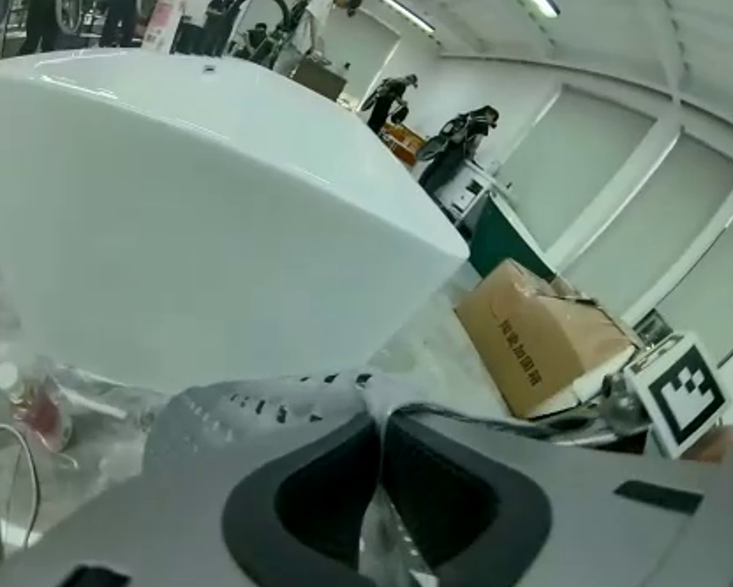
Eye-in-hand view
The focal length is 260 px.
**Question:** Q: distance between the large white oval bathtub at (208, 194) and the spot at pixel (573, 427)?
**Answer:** 16.0 inches

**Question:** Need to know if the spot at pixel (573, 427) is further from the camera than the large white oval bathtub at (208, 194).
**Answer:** no

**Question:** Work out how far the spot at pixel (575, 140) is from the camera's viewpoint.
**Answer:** 96.4 inches

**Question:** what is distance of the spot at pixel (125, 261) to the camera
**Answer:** 10.8 inches

